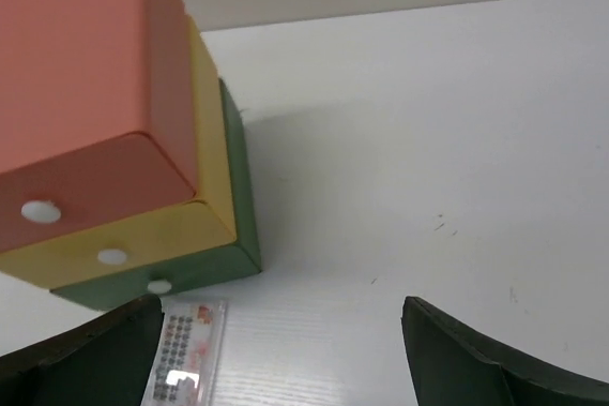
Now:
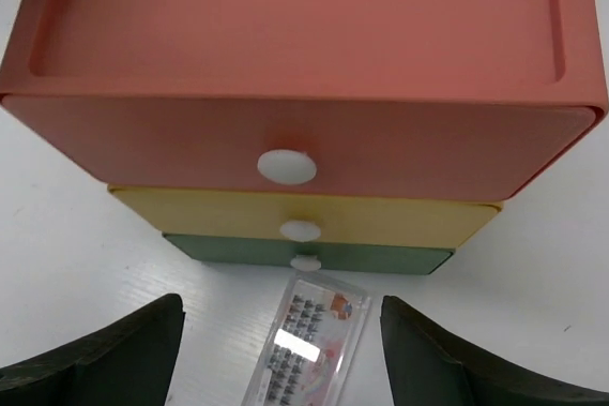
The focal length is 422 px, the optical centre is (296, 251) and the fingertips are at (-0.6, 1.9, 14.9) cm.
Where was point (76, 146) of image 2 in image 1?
out of view
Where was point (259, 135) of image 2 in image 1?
[12, 198]
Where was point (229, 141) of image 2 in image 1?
[3, 206]
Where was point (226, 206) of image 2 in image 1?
[56, 252]
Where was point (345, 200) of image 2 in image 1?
[113, 226]
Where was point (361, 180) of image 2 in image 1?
[101, 209]
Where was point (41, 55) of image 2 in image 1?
out of view
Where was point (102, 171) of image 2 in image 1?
out of view
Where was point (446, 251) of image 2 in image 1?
[233, 245]
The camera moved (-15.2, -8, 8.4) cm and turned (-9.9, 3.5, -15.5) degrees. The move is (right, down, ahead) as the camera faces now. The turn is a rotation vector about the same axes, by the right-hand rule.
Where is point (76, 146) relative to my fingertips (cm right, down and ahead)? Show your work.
In image 1: out of view, so can't triangulate
Depth ≈ 16.1 cm
Right of the camera = (x − centre x) × depth ÷ focal length = (76 − 296) × 16.1 ÷ 422 = -8.4 cm
Down from the camera = (y − centre y) × depth ÷ focal length = (146 − 251) × 16.1 ÷ 422 = -4.0 cm
From the fingertips = (right, down, depth) − fingertips = (-8.4, -4.0, 16.1) − (-0.6, 1.9, 14.9) = (-7.8, -5.9, 1.2) cm
Would the fingertips close on that exact spot? no
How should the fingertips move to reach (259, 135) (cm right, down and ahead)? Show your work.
In image 1: (12, 198)
Lens distortion: small
Without the rotation = (12, 198) rotated by (9.9, -3.5, 15.5) degrees = (-6, 31)
Parallax in x = -6 − 259 = -265 px
Pixels from centre = -6 − 296 = -302 px
Depth = (focal length × move right − pixels from centre × move ahead) ÷ parallax = (422 × (-15.2) − (-302) × 8.4) ÷ (-265) = (-6414.4 − (-2536.8)) ÷ (-265) = -3877.6 ÷ (-265) = 14.6 cm
Right of the camera = (x − centre x) × depth ÷ focal length = (259 − 296) × 14.6 ÷ 422 = -1.3 cm
Down from the camera = (y − centre y) × depth ÷ focal length = (135 − 251) × 14.6 ÷ 422 = -4.0 cm
From the fingertips = (right, down, depth) − fingertips = (-1.3, -4.0, 14.6) − (-0.6, 1.9, 14.9) = (-0.7, -5.9, -0.3) cm
Would the fingertips close on that exact spot? no
